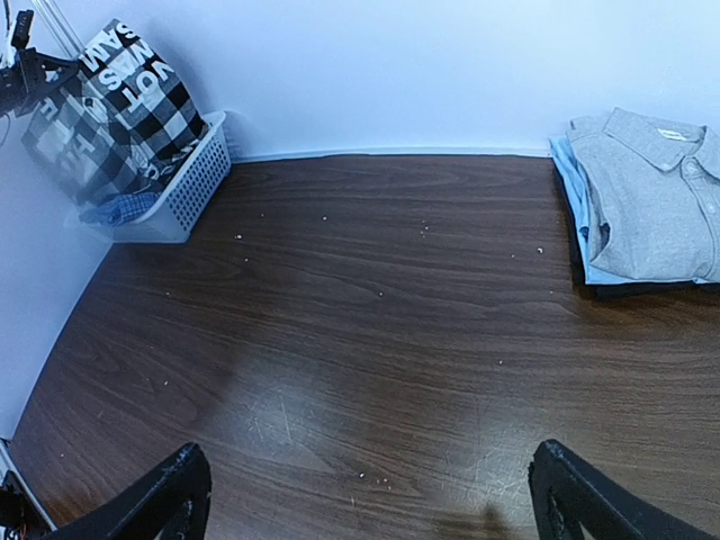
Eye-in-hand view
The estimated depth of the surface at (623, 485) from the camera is 9.0in.
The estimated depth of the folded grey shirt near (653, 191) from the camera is 11.3in.
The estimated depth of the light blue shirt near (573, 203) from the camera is 14.5in.
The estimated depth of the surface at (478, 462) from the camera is 11.2in.
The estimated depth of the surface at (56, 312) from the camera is 22.9in.
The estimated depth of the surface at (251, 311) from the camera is 17.9in.
